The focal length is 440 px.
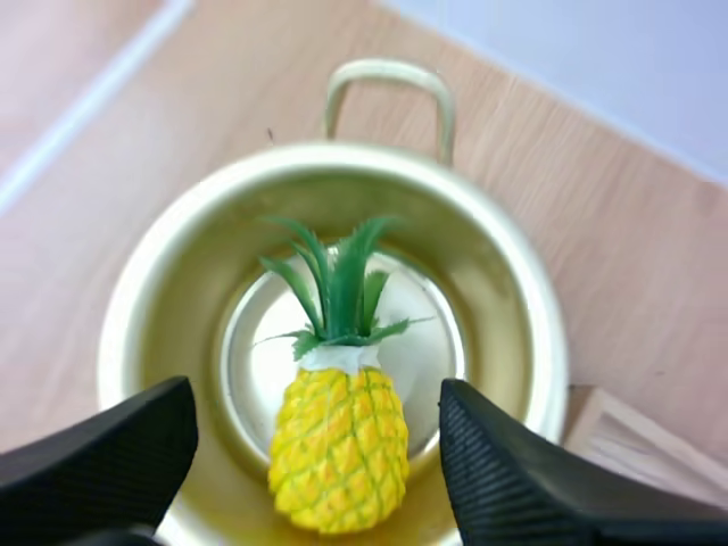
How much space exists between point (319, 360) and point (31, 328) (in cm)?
16.8

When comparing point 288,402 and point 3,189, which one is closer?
point 288,402

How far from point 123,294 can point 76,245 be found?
111 mm

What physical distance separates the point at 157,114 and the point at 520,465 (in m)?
0.279

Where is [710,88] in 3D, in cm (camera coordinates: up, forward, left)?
(11.4, 26.5, -20.7)

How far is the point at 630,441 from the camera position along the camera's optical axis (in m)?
0.208

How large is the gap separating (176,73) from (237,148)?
0.067m

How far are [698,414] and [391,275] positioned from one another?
0.170m

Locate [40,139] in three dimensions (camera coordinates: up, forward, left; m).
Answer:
(0.082, 0.262, 0.196)

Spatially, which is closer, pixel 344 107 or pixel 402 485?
pixel 402 485

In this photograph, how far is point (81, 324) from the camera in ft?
0.768

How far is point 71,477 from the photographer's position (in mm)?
69

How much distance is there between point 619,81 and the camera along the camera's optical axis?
264mm

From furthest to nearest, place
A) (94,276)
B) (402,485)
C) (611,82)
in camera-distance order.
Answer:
(611,82)
(94,276)
(402,485)

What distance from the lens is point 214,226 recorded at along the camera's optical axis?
18.0 cm

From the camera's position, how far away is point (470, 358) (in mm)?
212

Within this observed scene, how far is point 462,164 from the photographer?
0.841 ft

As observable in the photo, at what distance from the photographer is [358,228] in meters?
0.208

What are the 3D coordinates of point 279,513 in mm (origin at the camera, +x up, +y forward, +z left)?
(-96, 178, 36)

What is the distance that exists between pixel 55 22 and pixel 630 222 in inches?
14.79

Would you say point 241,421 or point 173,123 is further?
point 173,123

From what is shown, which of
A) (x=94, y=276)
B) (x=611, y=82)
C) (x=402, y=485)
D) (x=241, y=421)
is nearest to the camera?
(x=402, y=485)

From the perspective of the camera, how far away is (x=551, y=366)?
0.154 meters
